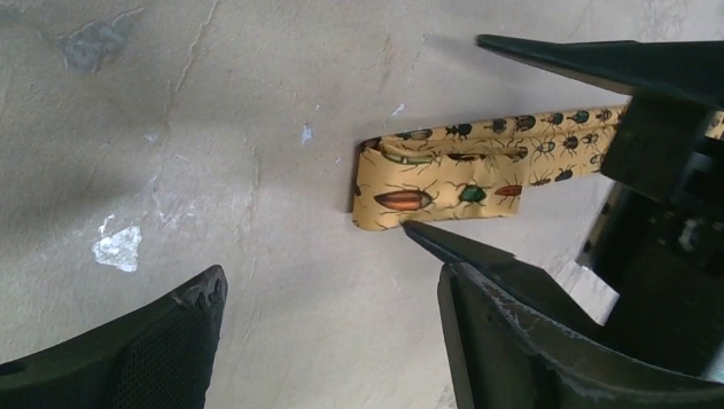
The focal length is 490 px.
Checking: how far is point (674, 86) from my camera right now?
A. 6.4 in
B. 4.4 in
A.
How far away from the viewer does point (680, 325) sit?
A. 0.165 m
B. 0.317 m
A.
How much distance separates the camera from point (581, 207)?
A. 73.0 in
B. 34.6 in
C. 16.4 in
C.
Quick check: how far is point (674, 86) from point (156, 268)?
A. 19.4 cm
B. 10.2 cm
A.
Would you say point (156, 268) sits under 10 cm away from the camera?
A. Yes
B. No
B.
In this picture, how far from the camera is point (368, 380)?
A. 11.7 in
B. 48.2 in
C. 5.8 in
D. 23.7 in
A.
